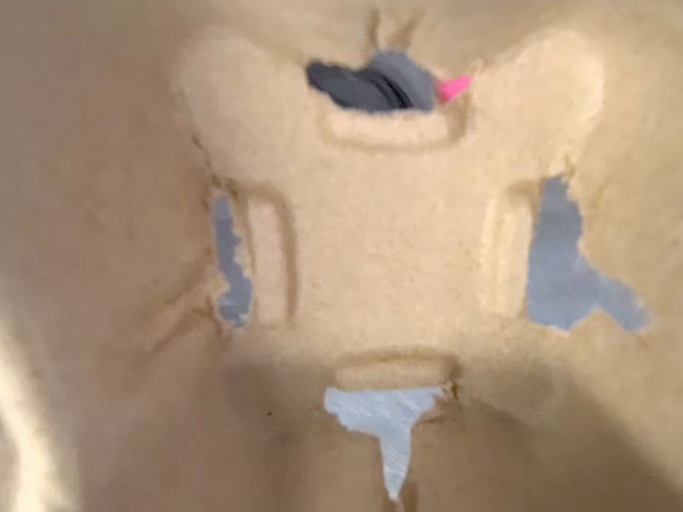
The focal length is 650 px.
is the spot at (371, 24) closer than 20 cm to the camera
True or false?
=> True
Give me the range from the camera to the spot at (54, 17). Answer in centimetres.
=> 6.4 cm
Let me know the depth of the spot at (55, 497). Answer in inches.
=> 2.7 in
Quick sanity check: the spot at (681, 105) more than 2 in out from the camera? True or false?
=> True
